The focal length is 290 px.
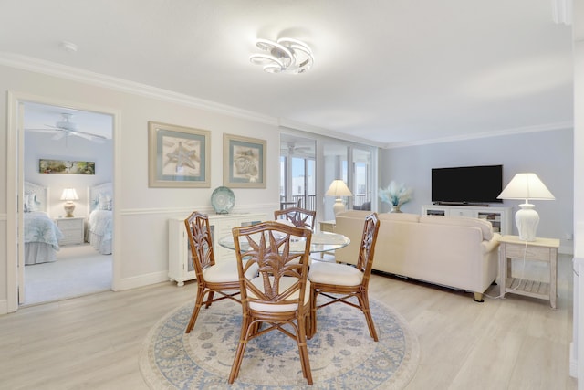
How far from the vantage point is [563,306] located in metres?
2.78

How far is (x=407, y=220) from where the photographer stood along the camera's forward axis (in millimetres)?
3447

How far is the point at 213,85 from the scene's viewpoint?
3.32 meters

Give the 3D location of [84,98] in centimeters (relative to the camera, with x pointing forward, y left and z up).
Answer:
(299, 213, 99)

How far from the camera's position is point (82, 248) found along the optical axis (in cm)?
546

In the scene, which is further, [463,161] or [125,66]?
[463,161]

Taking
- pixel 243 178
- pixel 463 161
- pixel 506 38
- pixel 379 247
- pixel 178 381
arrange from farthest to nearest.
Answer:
1. pixel 463 161
2. pixel 243 178
3. pixel 379 247
4. pixel 506 38
5. pixel 178 381

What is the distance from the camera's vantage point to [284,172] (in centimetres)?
568

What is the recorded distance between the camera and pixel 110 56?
258 centimetres

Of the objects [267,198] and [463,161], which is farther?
[463,161]

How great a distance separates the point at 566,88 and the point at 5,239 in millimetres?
6074

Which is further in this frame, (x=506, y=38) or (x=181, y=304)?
(x=181, y=304)

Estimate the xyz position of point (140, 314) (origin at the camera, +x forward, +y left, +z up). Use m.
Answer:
(2.64, 1.37, -1.09)

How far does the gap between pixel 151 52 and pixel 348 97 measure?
2290 millimetres

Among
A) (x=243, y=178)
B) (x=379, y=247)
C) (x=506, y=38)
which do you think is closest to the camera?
(x=506, y=38)

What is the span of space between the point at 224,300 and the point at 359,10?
274 centimetres

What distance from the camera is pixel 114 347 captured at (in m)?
2.10

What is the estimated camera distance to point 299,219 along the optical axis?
333cm

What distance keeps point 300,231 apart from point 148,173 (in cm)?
258

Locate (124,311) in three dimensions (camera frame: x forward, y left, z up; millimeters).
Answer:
(2703, 1554, -1084)

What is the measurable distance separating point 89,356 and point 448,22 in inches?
133

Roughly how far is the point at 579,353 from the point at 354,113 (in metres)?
3.73

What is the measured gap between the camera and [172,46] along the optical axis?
2.40 meters
